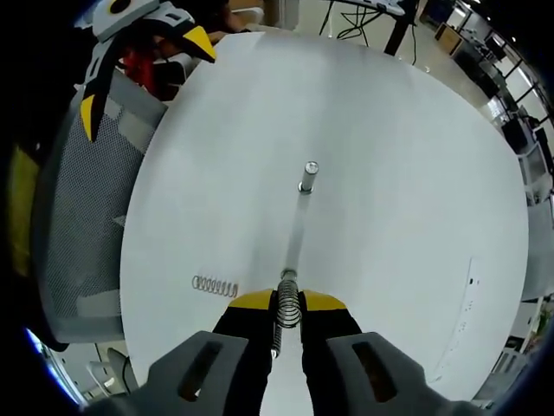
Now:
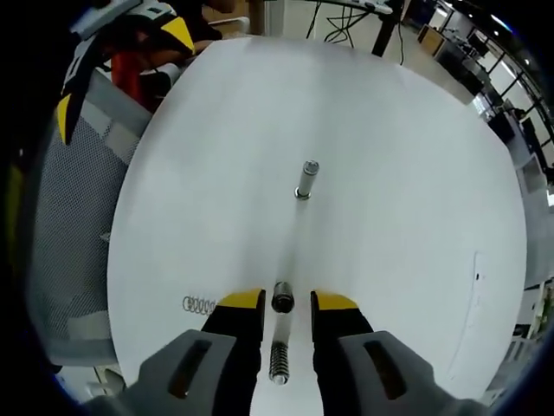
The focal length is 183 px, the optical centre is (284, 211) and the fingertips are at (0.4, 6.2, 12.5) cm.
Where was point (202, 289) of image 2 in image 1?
[211, 270]
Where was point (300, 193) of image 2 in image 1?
[303, 188]
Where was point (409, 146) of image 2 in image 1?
[413, 148]
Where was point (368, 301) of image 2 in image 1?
[362, 299]
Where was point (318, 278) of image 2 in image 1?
[318, 273]
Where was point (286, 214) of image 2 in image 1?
[290, 207]
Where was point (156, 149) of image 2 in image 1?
[171, 141]
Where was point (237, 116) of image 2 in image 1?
[249, 113]
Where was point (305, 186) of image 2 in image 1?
[308, 182]
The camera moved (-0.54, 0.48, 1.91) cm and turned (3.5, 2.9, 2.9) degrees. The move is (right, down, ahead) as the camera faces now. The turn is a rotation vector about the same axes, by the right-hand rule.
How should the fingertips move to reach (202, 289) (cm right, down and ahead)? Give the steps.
Same point in image 1: (211, 270)
Lens distortion: too large to triangulate
Depth ≈ 16.1 cm
Right of the camera ≈ -8.3 cm
Down from the camera ≈ 7.9 cm
Offset = (right, down, depth) - fingertips = (-8.3, 7.9, 16.1) - (0.4, 6.2, 12.5) = (-8.7, 1.7, 3.6) cm
Would the fingertips close on that exact spot? no
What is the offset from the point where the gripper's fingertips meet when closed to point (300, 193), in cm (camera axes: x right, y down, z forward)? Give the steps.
Same point in image 1: (303, 188)
Lens distortion: small
Corrected for the turn = (303, 188) rotated by (-3.5, -2.9, -2.9) degrees = (293, 199)
Parallax in x = 293 - 300 = -7 px, too small to triangulate
Depth ≈ 17.9 cm
Right of the camera = (x - centre x) × depth / focal length = (300 - 284) × 17.9 / 183 = 1.6 cm
Down from the camera = (y - centre y) × depth / focal length = (193 - 211) × 17.9 / 183 = -1.8 cm
Offset = (right, down, depth) - fingertips = (1.6, -1.8, 17.9) - (0.4, 6.2, 12.5) = (1.2, -8.0, 5.4) cm
Would the fingertips close on that exact spot? no
